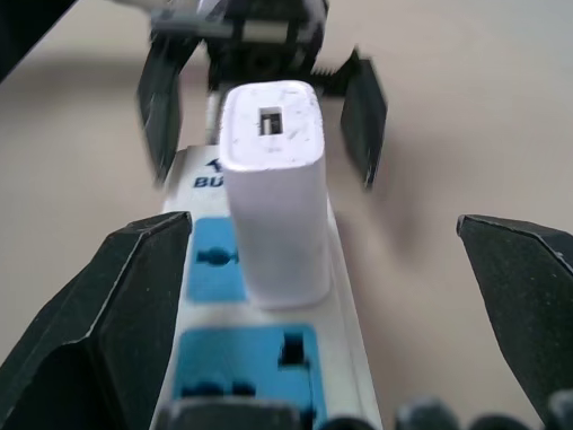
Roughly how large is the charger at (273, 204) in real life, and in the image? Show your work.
True size ≈ 6.2 cm
Opposite edges: (267, 83), (280, 308)
Size in pixels = √((280 - 267)² + (308 - 83)²) = 225 px
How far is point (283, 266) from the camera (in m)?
0.113
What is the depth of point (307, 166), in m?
0.098
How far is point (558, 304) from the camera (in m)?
0.069
